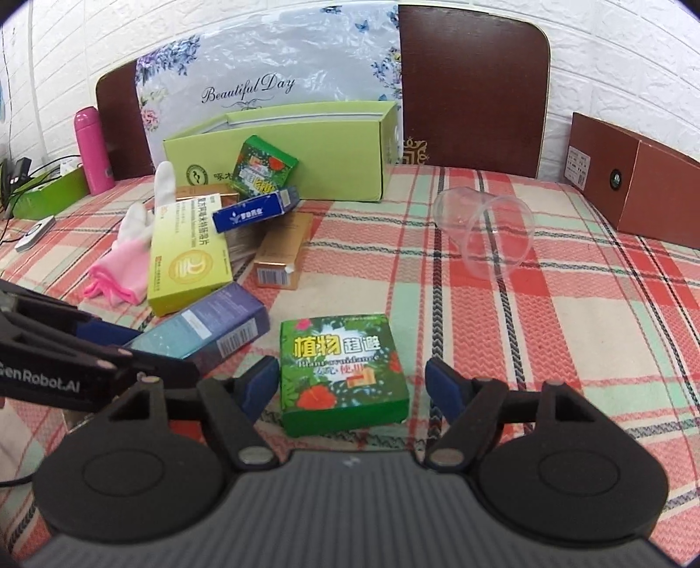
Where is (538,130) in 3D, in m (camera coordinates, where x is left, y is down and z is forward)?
(-0.265, -0.220, 0.368)

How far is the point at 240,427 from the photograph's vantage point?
0.066 m

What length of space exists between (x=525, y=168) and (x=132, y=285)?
19.79 inches

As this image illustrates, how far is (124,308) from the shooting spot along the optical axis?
22.0cm

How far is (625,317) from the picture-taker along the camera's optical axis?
0.614 feet

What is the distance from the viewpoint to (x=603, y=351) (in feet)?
0.551

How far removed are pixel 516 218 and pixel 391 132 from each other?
6.97 inches

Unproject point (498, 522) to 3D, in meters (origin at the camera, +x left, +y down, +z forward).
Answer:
(-0.024, 0.038, 0.038)

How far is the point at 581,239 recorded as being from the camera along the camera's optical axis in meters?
0.267

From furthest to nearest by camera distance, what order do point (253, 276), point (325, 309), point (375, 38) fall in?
1. point (375, 38)
2. point (253, 276)
3. point (325, 309)

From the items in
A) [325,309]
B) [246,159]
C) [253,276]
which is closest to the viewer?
[325,309]

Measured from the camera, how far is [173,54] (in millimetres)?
389

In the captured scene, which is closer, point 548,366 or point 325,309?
point 548,366

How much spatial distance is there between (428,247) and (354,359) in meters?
0.146

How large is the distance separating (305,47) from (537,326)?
17.66 inches

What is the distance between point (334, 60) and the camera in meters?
0.375

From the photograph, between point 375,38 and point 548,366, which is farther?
point 375,38

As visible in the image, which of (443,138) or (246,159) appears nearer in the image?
(246,159)

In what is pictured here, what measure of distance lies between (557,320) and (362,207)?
8.55 inches

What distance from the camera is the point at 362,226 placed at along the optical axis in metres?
0.303

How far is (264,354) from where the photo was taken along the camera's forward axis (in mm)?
187

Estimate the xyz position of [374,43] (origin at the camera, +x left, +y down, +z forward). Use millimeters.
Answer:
(-30, -327, 351)

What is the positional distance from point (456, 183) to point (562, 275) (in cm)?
18.3
